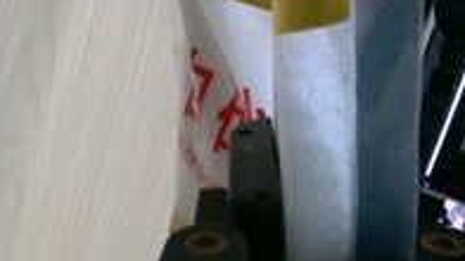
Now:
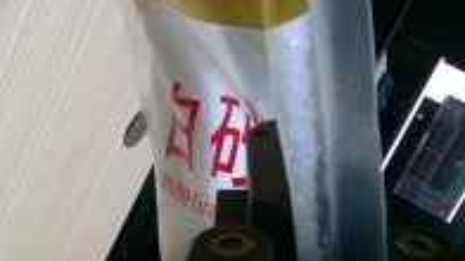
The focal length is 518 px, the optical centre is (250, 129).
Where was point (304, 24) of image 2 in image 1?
moved
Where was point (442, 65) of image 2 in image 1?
out of view
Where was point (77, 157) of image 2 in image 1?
[156, 152]
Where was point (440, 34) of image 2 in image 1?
out of view
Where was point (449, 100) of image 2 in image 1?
out of view
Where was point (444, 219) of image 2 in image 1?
out of view
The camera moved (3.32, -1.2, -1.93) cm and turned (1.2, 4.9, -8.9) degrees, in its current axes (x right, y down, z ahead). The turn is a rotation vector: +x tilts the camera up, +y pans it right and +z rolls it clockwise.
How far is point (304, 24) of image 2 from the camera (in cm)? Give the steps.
Same point in image 1: it moved, so can't triangulate
Estimated depth ≈ 6.7 cm
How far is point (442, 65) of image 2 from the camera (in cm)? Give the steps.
Same point in image 1: out of view, so can't triangulate
Estimated depth ≈ 154.7 cm
